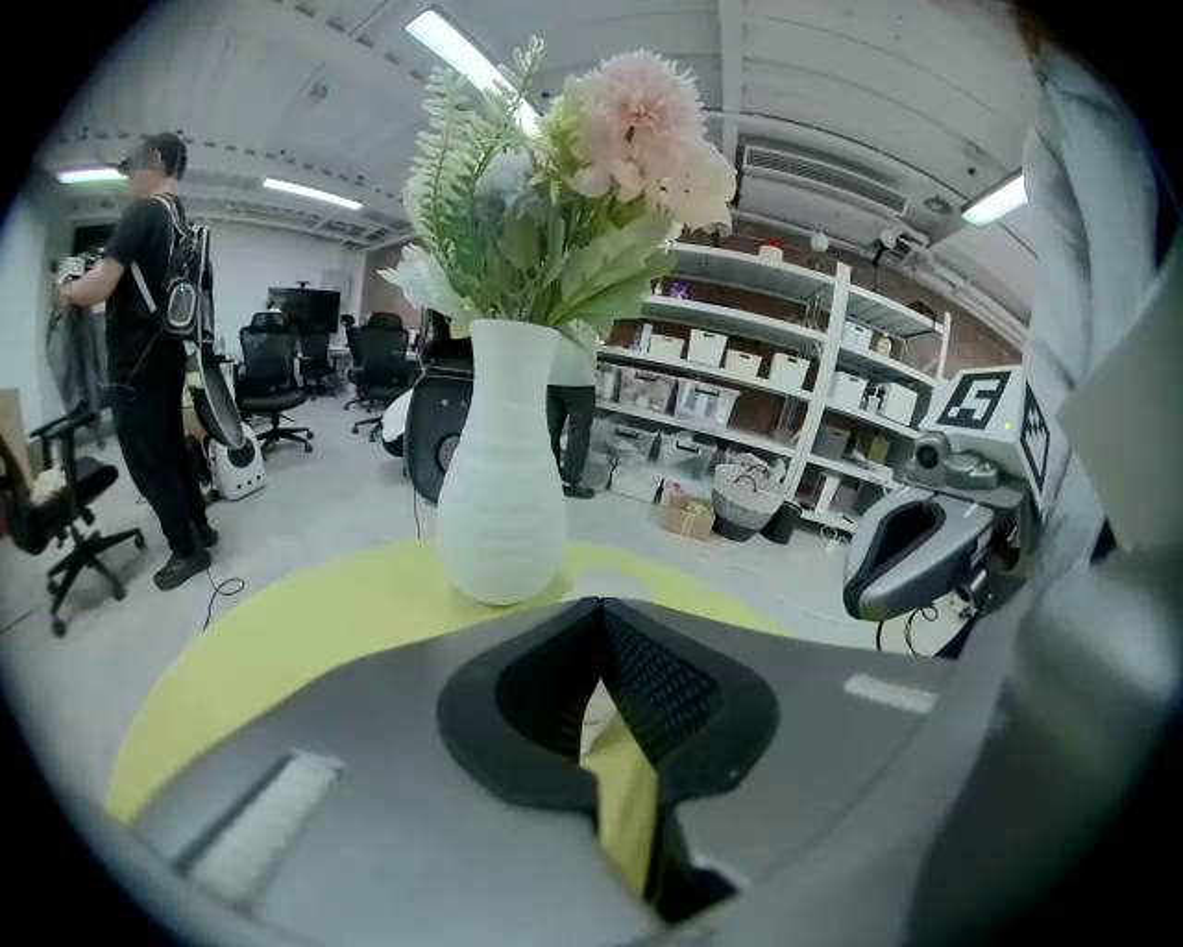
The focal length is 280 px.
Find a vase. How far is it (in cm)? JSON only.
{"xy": [500, 491], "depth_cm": 16.2}
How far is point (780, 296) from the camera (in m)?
1.90
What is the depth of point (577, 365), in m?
1.62
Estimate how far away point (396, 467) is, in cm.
170.8
